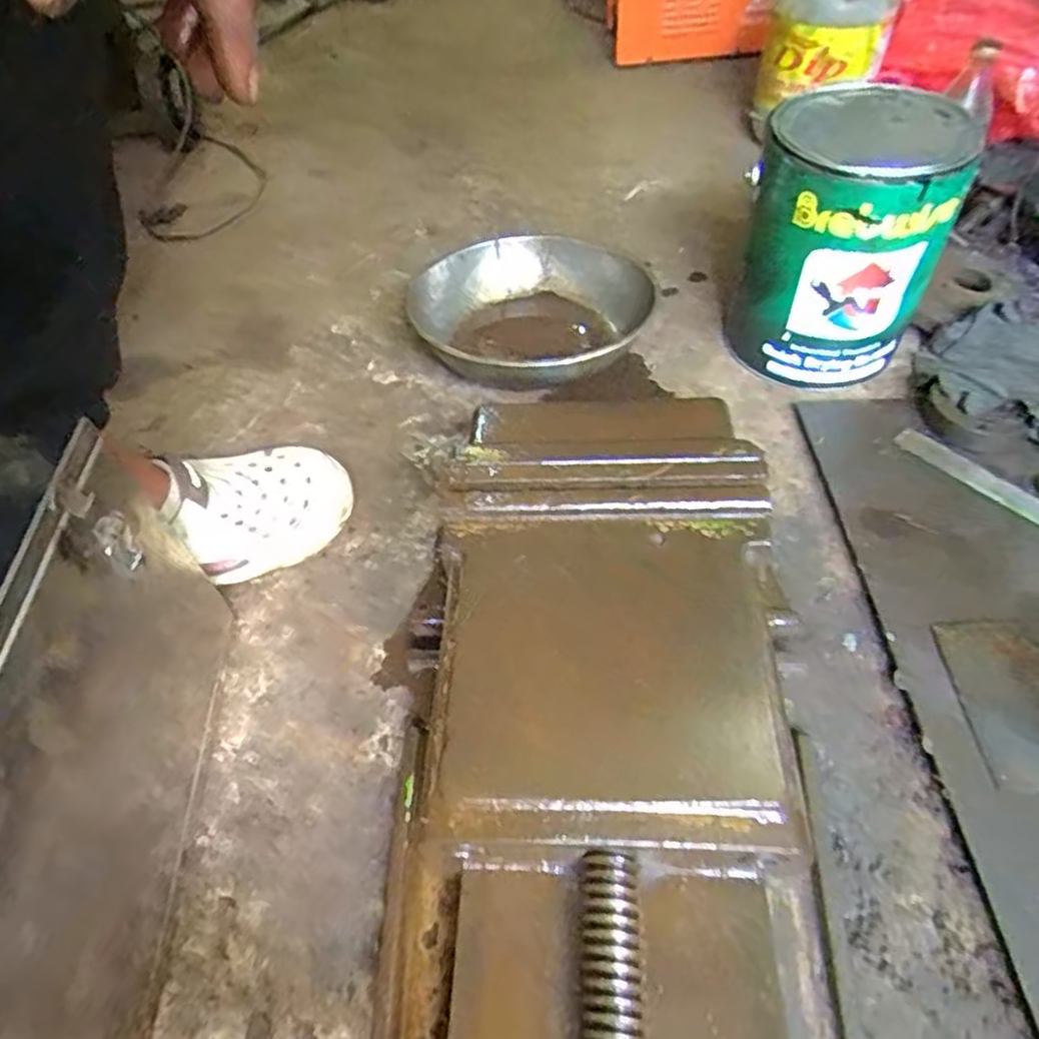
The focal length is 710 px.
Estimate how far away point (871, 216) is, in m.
0.543
